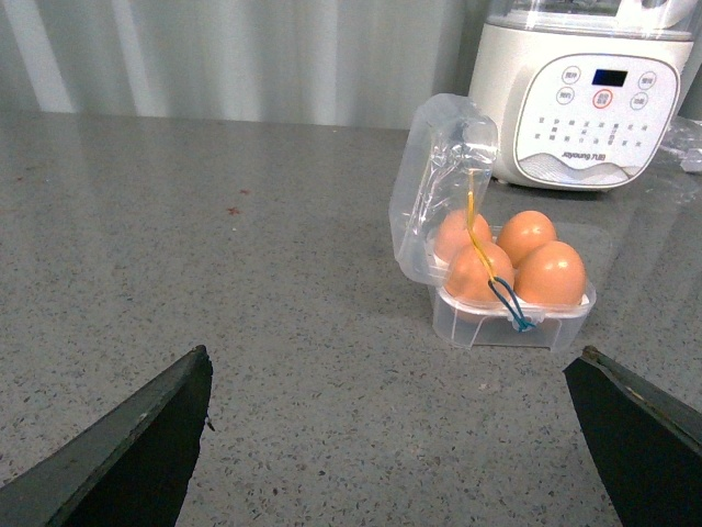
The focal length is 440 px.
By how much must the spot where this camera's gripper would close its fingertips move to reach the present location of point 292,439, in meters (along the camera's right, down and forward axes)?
(-0.037, 0.061, 0.110)

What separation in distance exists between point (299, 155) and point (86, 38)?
0.396 m

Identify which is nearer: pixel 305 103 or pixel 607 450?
pixel 607 450

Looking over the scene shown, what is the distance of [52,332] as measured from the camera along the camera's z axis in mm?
271

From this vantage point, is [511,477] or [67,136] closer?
[511,477]

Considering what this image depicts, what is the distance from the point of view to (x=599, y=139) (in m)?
0.446

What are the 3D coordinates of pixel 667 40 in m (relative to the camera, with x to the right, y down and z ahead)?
(0.304, -0.220, 0.416)

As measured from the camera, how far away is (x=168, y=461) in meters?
0.081

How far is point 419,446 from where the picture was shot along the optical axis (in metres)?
0.212

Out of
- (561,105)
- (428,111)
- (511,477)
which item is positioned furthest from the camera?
(561,105)

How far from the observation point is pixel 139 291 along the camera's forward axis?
312 millimetres

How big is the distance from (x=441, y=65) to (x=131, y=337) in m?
0.604

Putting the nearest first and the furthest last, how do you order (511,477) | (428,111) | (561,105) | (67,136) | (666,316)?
1. (511,477)
2. (428,111)
3. (666,316)
4. (561,105)
5. (67,136)

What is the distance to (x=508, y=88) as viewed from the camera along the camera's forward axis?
45.7cm

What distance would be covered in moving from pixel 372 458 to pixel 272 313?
126 mm

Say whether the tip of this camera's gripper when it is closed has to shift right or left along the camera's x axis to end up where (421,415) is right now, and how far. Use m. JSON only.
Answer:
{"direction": "right", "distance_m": 0.028}

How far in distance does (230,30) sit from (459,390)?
2.103 ft

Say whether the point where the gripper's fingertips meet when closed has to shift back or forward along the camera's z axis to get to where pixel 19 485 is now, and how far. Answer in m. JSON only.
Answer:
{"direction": "back", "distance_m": 0.041}

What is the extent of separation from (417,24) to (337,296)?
1.690 feet

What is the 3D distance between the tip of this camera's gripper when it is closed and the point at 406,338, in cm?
18.2

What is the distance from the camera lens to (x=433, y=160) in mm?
216

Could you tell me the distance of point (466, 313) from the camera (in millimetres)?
257

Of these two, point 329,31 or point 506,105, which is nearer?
point 506,105

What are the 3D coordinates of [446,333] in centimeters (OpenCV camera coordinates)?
(6.1, 3.9, 27.4)

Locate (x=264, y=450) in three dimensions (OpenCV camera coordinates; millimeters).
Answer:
(-40, 85, 206)

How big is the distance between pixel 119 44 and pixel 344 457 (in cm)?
72.6

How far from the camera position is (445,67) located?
67.3 cm
